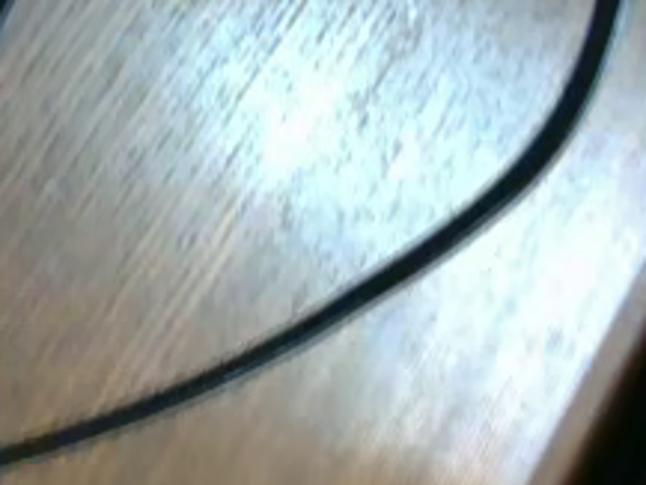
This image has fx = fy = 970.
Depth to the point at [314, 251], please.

Approx. 206 mm.

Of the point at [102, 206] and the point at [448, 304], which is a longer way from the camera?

The point at [448, 304].

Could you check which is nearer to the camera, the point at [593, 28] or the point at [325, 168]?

The point at [325, 168].

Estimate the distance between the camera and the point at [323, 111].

Approx. 202 mm.

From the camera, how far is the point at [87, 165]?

Approx. 165 mm.

